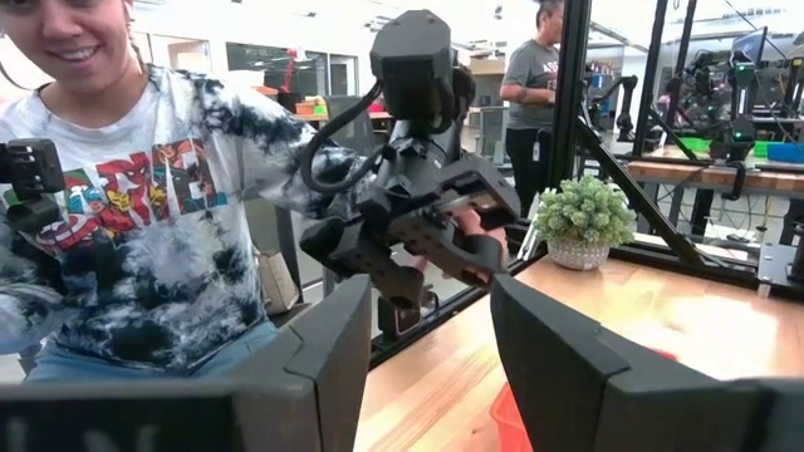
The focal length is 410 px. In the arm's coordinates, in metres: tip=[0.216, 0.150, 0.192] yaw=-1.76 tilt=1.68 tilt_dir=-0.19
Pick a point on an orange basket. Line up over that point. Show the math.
Orange basket: pixel (511, 433)
Spot straight below the gripper: below the picture
Offset right in the picture: about 0.070 m
Offset up in the picture: about 0.138 m
Picture right, in the arm's axes = (cos(yaw), sin(yaw)) = (cos(-1.76), sin(-1.76)) = (-0.188, -0.982)
Picture up, in the arm's axes = (-sin(yaw), cos(yaw)) = (0.982, -0.188)
Move = offset right * picture right + offset up * picture up = 0.070 * (-0.188, -0.982) + 0.138 * (0.982, -0.188) = (0.122, -0.095) m
Target = tip + move = (0.216, 0.150) + (0.122, -0.095) = (0.338, 0.055) m
Distance to move = sqrt(0.122^2 + (-0.095)^2) = 0.155 m
Lined up already (within 0.02 m)? 0.155 >= 0.02, so no
